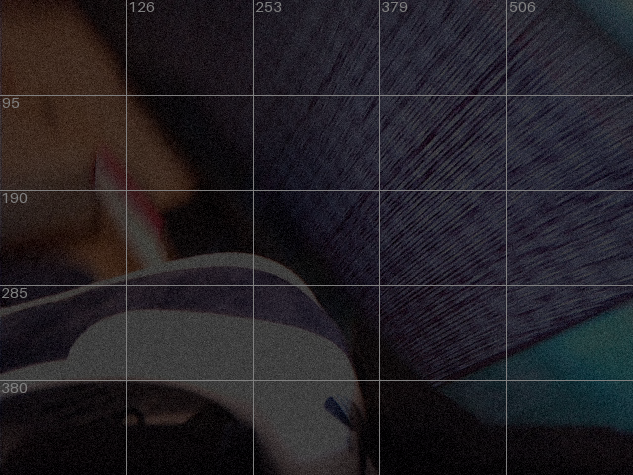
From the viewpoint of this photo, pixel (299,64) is 25.1 cm away.
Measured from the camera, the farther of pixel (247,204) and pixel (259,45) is pixel (247,204).
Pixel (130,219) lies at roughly 33.4 cm from the camera.
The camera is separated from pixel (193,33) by 29.6 cm.
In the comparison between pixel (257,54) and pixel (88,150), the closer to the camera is pixel (257,54).
